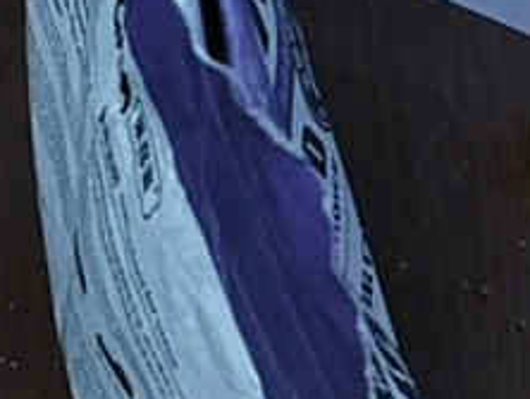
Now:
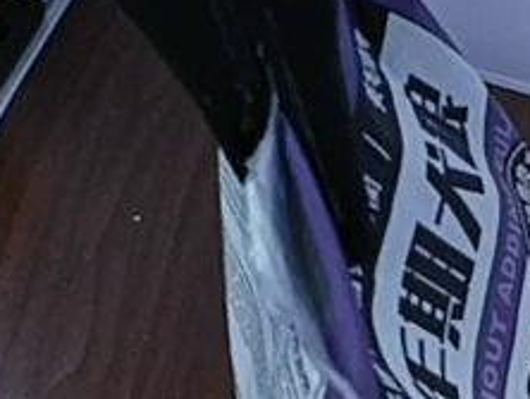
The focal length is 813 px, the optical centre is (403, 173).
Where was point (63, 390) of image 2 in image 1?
out of view
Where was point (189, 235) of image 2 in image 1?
out of view
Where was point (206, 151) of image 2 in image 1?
out of view
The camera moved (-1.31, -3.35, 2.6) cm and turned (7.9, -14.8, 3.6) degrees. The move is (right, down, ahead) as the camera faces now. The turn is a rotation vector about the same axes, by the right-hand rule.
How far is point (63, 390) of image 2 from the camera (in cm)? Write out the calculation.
In image 1: out of view, so can't triangulate
Estimated depth ≈ 35.4 cm
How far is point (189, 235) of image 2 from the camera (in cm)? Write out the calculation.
In image 1: out of view, so can't triangulate
Estimated depth ≈ 43.8 cm
